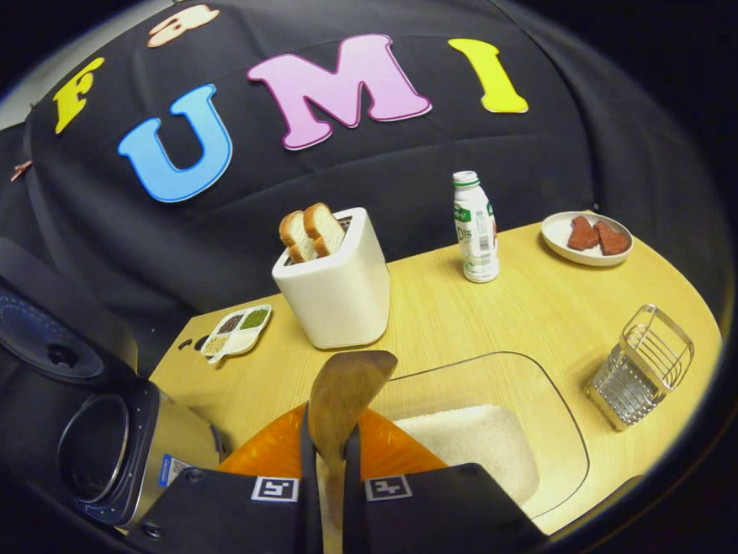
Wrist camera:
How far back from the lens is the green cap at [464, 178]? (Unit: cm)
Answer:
35.6cm
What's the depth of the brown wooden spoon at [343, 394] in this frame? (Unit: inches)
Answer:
4.0in
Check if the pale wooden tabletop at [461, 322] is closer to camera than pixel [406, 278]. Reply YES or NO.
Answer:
YES
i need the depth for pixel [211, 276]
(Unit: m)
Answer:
0.636m
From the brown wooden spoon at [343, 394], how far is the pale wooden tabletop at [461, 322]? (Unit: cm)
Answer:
31.4cm
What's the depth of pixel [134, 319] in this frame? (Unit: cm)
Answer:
57.9cm
